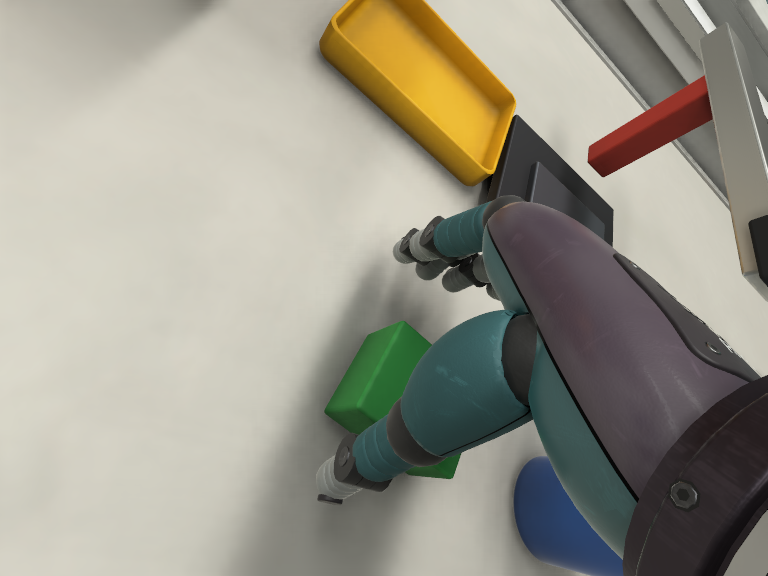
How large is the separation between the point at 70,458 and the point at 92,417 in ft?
0.047

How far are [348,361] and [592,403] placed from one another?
154 mm

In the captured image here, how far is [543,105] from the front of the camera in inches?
17.13

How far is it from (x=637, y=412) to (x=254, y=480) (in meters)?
0.156

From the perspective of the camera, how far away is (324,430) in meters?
0.198

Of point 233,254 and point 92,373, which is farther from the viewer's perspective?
point 233,254

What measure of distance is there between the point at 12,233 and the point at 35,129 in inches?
1.87

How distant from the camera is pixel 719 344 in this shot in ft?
0.267

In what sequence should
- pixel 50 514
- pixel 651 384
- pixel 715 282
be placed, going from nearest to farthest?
pixel 651 384
pixel 50 514
pixel 715 282

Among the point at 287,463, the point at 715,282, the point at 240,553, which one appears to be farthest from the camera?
the point at 715,282

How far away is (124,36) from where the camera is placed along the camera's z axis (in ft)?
0.667

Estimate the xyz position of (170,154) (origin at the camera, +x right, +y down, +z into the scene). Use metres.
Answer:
(-0.103, -0.064, 0.198)

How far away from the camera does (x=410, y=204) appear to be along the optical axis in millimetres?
278

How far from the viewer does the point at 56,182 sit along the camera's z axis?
0.168 meters

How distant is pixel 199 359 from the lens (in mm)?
177

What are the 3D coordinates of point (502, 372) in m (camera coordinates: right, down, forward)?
(0.027, 0.020, 0.095)

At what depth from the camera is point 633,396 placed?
0.230 ft

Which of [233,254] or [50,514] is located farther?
[233,254]

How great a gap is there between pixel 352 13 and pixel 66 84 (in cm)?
19.8

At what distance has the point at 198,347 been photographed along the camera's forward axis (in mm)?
178

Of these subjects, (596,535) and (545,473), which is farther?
(545,473)

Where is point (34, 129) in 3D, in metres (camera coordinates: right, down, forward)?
(-0.145, -0.066, 0.170)

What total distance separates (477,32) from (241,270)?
35.7cm
